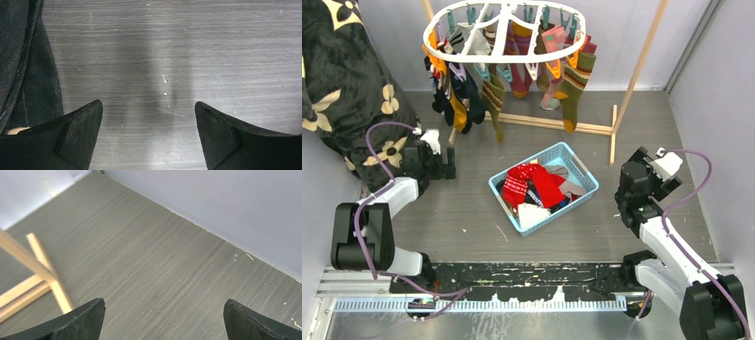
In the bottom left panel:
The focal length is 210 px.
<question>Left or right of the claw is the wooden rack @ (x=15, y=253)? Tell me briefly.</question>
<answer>Left!</answer>
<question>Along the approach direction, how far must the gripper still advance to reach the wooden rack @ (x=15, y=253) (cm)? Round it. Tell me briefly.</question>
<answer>11 centimeters ahead.</answer>
